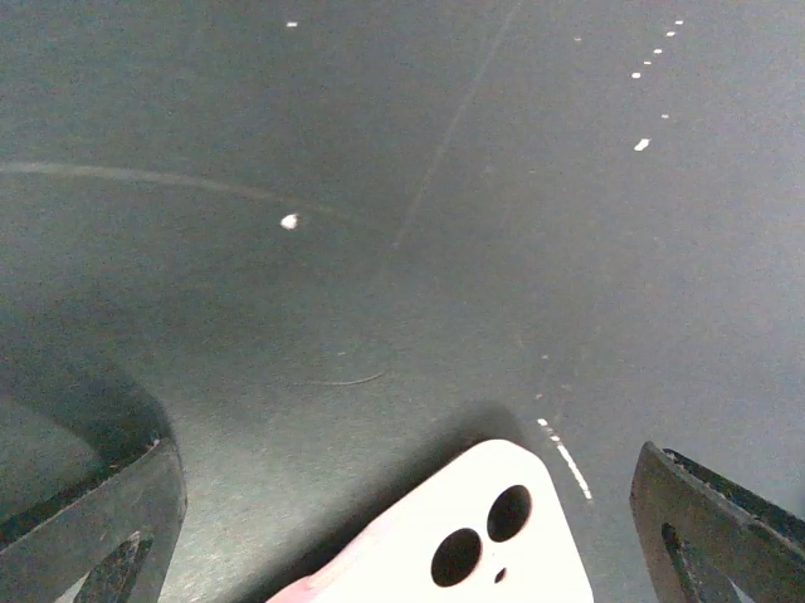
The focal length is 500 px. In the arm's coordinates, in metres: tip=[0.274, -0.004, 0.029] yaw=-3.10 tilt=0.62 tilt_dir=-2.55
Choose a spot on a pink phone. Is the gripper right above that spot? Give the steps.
Pink phone: at (479, 534)
Spot straight below the gripper: (352, 432)
Gap right in the picture ≈ 0.027 m
Gap up in the picture ≈ -0.026 m
Picture right, in the arm's axes = (cos(yaw), sin(yaw)) = (cos(-3.10), sin(-3.10)) = (-0.999, -0.042)
Picture up, in the arm's axes = (-sin(yaw), cos(yaw)) = (0.042, -0.999)
Move = gap right × picture right + gap up × picture up = 0.027 × (-0.999, -0.042) + (-0.026) × (0.042, -0.999) = (-0.028, 0.025) m
Goal = tip + move = (0.274, -0.004) + (-0.028, 0.025) = (0.246, 0.021) m
Length of the move = √((-0.028)² + 0.025²) = 0.038 m
Lined up (within 0.02 m)? 0.038 ≥ 0.02, so no
